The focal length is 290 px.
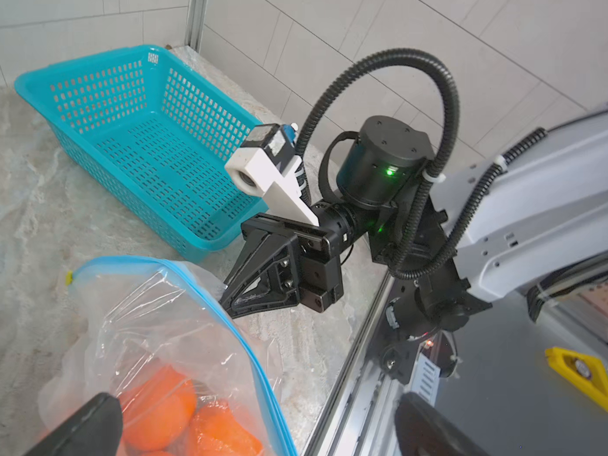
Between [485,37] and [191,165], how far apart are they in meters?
0.549

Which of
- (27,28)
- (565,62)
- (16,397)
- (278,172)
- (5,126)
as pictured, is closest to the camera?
(278,172)

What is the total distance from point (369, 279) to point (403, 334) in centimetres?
10.2

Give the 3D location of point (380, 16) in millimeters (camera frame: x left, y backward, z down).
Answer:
(-138, -602, -378)

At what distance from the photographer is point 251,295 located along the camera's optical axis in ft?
0.797

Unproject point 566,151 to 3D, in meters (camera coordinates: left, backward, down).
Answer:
(-0.190, -0.253, -0.053)

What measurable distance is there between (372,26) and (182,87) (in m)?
0.389

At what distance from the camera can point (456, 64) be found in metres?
0.596

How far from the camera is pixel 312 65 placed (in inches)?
27.52

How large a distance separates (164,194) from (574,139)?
0.468 m

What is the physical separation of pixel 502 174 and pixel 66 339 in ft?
1.472

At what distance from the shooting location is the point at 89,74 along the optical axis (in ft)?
1.325

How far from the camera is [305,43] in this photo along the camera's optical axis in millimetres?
681

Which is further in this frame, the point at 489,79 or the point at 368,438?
the point at 489,79

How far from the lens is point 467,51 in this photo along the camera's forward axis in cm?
58.1

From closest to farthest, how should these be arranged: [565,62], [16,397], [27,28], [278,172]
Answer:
[278,172] < [16,397] < [27,28] < [565,62]

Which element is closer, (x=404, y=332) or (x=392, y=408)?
(x=392, y=408)

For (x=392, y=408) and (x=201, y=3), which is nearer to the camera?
(x=392, y=408)

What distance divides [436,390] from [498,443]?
107mm

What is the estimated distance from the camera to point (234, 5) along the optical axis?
69.3 cm

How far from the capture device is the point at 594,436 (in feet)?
1.880

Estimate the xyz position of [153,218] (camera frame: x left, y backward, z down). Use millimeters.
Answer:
(208, -373, -11)

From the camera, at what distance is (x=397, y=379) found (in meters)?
0.451
